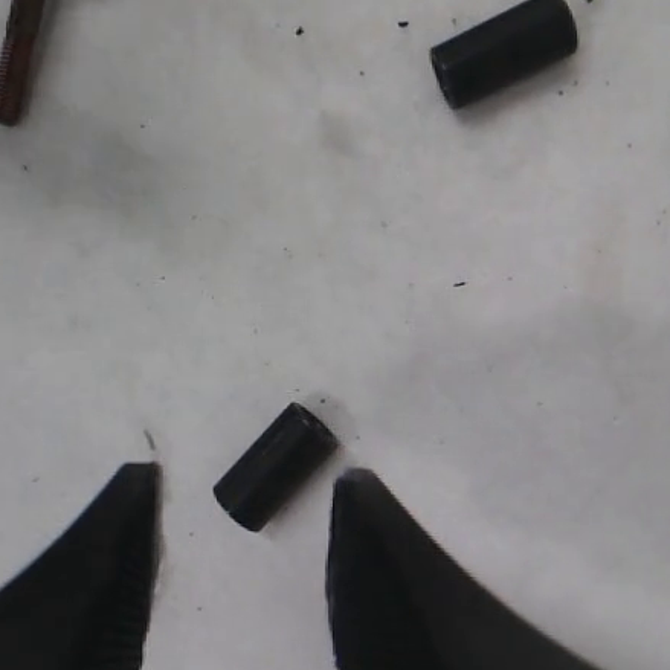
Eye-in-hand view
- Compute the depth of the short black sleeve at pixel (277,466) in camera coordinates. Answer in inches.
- 7.9 in
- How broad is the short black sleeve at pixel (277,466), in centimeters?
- 1.7 cm
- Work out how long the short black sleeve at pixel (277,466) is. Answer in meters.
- 0.036 m
